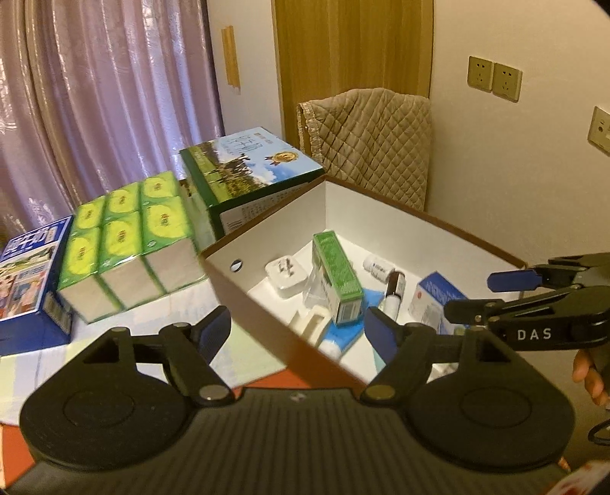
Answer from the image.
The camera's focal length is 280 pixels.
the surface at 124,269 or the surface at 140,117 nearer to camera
It looks like the surface at 124,269 is nearer.
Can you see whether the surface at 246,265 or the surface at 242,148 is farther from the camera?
It would be the surface at 242,148.
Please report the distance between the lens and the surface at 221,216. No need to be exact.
That's 40 centimeters.
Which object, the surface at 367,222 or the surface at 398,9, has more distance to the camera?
Looks like the surface at 398,9.
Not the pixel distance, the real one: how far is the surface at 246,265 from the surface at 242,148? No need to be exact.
It's about 25 centimeters.
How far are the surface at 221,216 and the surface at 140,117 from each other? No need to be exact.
Approximately 107 centimeters.
